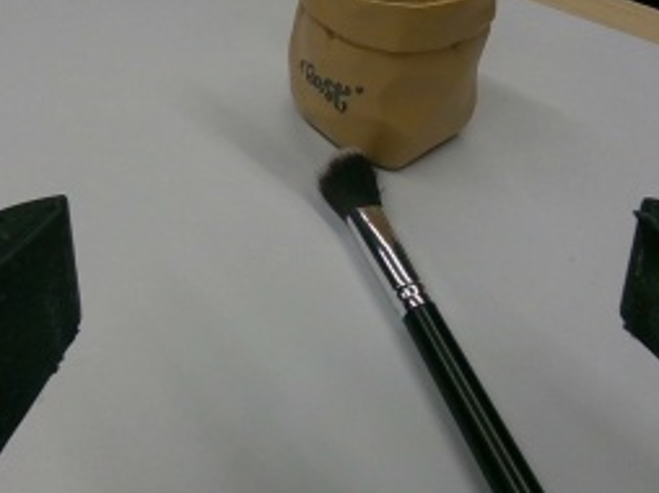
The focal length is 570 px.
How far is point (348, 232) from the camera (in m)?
0.216
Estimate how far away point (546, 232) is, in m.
0.214
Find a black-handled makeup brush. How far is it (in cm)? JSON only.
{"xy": [348, 177], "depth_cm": 21.8}
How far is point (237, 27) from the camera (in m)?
0.333
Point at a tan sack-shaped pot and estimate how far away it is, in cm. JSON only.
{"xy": [395, 19], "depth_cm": 19.1}
